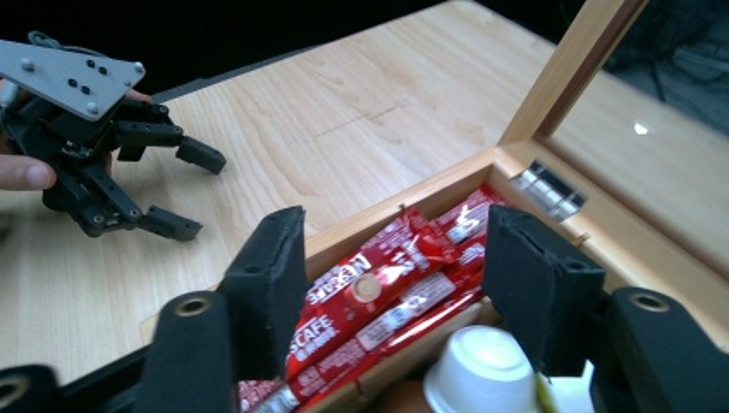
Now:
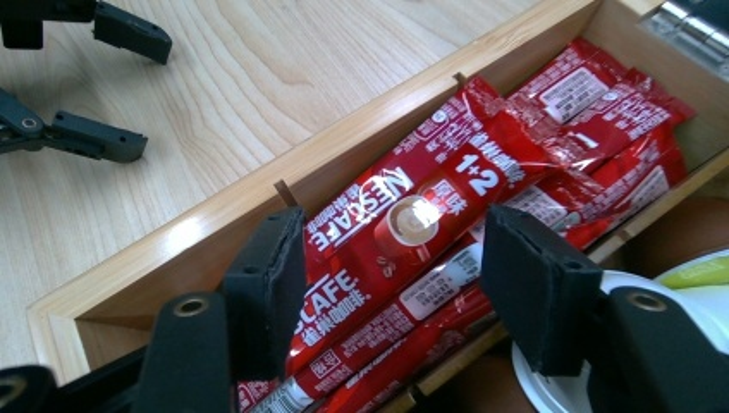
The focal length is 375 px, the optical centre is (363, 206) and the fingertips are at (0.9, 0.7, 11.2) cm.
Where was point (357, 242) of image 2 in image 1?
[335, 299]
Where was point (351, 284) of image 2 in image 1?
[328, 324]
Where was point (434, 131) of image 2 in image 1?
[385, 237]
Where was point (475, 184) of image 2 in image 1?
[401, 269]
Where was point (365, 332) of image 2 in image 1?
[334, 356]
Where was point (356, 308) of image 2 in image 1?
[331, 339]
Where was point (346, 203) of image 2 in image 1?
[330, 277]
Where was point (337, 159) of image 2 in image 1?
[328, 249]
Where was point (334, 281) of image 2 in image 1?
[318, 321]
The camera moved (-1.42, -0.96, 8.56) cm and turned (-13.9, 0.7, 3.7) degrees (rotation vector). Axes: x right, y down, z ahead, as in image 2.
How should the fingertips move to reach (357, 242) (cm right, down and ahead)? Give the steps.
Same point in image 1: (335, 299)
Lens distortion: small
With the camera's turn undone = (335, 299) rotated by (13.9, -0.7, -3.7) degrees = (334, 208)
Disparity in y = 208 - 242 = -34 px
Pixels from centre = 208 - 206 = 2 px
Depth = (focal length × move down - pixels from centre × move ahead) / disparity = (375 × (-0.96) - 2 × 8.56) / (-34) = (-360 - 17.12) / (-34) = -377.12 / (-34) = 11.1 cm
Right of the camera = (x - centre x) × depth / focal length = (357 - 363) × 11.1 / 375 = -0.2 cm
Down from the camera = (y - centre y) × depth / focal length = (242 - 206) × 11.1 / 375 = 1.1 cm
Offset = (right, down, depth) - fingertips = (-0.2, 1.1, 11.1) - (0.9, 0.7, 11.2) = (-1.1, 0.4, -0.1) cm
Would closing now pinch that exact spot? yes
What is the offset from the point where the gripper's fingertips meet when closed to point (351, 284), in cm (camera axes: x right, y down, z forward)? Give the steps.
Same point in image 1: (328, 324)
Lens distortion: small
With the camera's turn undone = (328, 324) rotated by (13.9, -0.7, -3.7) degrees = (330, 232)
Disparity in y = 232 - 284 = -52 px
Pixels from centre = 232 - 206 = 26 px
Depth = (focal length × move down - pixels from centre × move ahead) / disparity = (375 × (-0.96) - 26 × 8.56) / (-52) = (-360 - 222.56) / (-52) = -582.56 / (-52) = 11.2 cm
Right of the camera = (x - centre x) × depth / focal length = (351 - 363) × 11.2 / 375 = -0.4 cm
Down from the camera = (y - centre y) × depth / focal length = (284 - 206) × 11.2 / 375 = 2.3 cm
Offset = (right, down, depth) - fingertips = (-0.4, 2.3, 11.2) - (0.9, 0.7, 11.2) = (-1.3, 1.6, 0.0) cm
Would closing now pinch that exact spot? maybe
